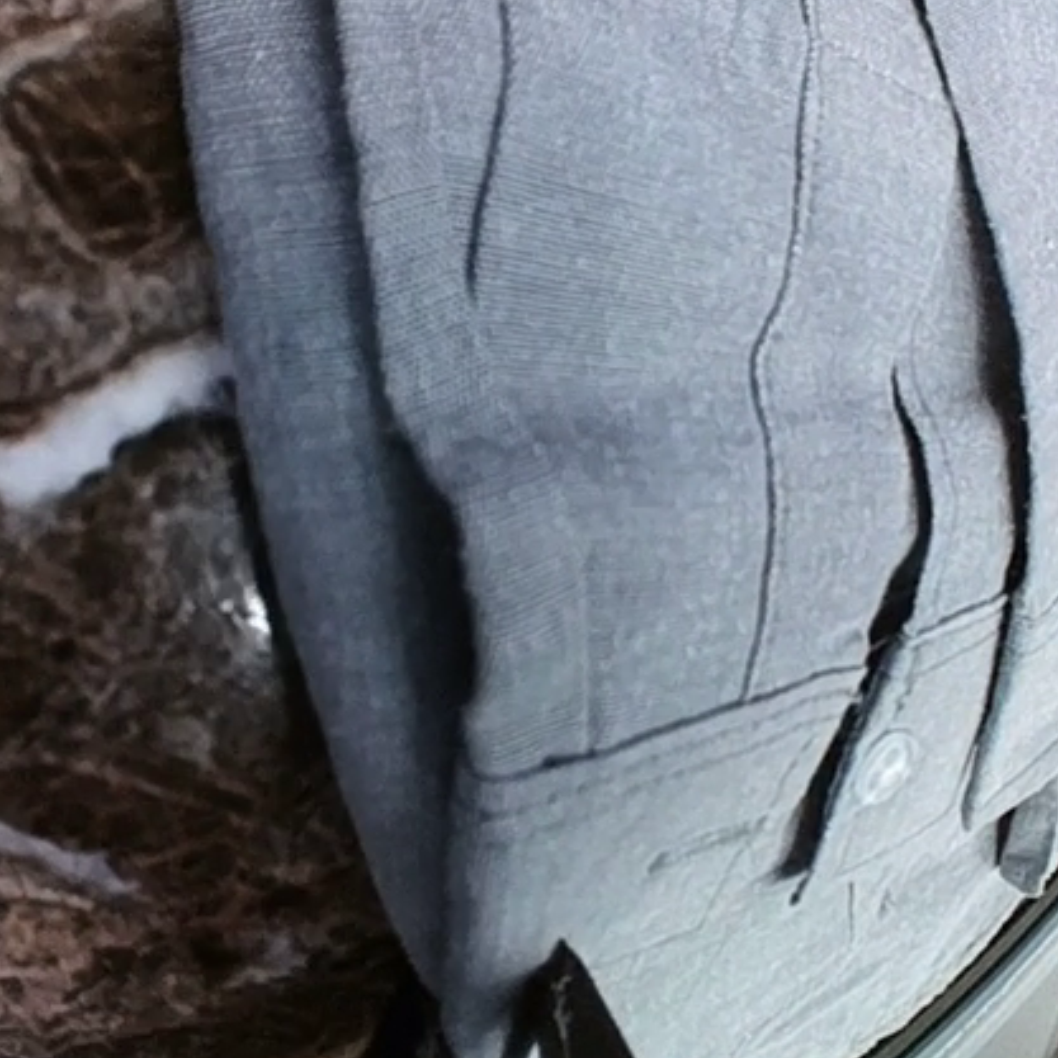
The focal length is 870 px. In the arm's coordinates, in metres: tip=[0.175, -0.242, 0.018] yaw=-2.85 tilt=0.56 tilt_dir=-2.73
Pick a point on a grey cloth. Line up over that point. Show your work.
Grey cloth: pixel (726, 298)
Where the gripper would land: (496, 992)
Offset right in the image: about 0.025 m
Offset up in the image: about 0.076 m
Image right, in the arm's axes = (cos(yaw), sin(yaw)) = (cos(-2.85), sin(-2.85)) = (-0.958, -0.287)
Image up, in the arm's axes = (-sin(yaw), cos(yaw)) = (0.287, -0.958)
Move = offset right * image right + offset up * image up = 0.025 * (-0.958, -0.287) + 0.076 * (0.287, -0.958) = (-0.002, -0.080) m
Target = tip + move = (0.175, -0.242) + (-0.002, -0.080) = (0.173, -0.322) m
Distance to move = sqrt((-0.002)^2 + (-0.080)^2) = 0.080 m
Lined up before moving (within 0.02 m)? 0.080 >= 0.02, so no
